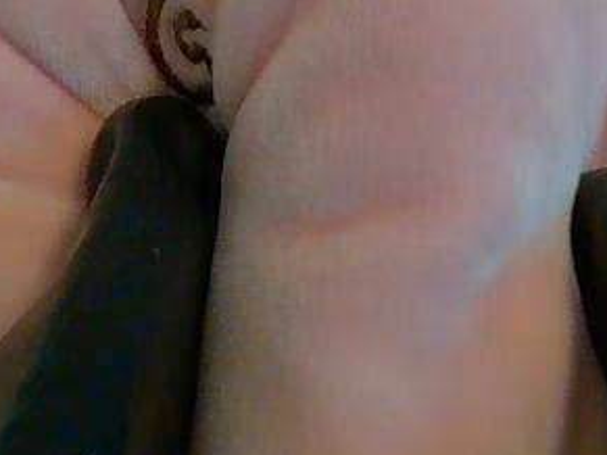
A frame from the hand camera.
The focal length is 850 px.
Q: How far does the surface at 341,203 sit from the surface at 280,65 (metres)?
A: Straight line: 0.015 metres.
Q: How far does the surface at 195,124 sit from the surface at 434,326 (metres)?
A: Straight line: 0.034 metres.
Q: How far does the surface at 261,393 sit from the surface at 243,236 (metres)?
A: Straight line: 0.014 metres.
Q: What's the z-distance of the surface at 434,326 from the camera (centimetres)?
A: I'd say 7.5 centimetres.
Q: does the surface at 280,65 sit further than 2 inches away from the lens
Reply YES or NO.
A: YES.
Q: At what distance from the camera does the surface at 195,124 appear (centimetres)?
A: 9.0 centimetres, roughly.
